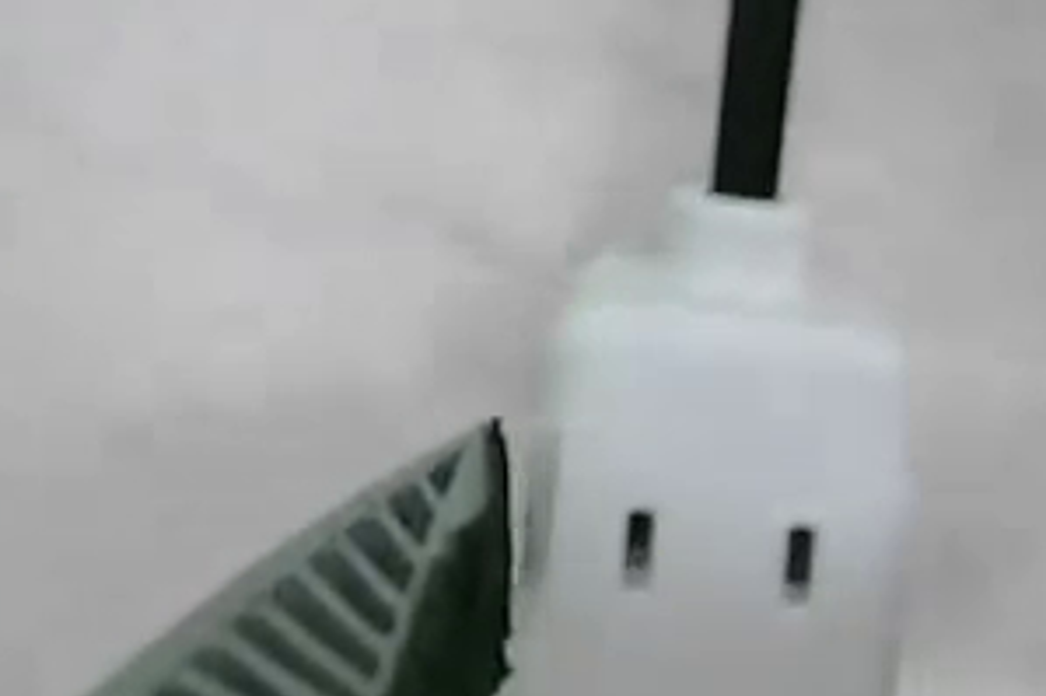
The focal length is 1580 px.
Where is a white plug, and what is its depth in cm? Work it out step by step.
Position in the image: (722, 505)
Opposite edges: (532, 522), (904, 565)
Apparent size = √((904 - 532)² + (565 - 522)²) = 374 px
Physical size ≈ 2.8 cm
Depth = focal length · physical size / apparent size = 1580 · 2.8 / 374 = 11.8 cm
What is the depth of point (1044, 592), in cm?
13.8
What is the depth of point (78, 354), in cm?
14.9
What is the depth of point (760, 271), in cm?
12.1
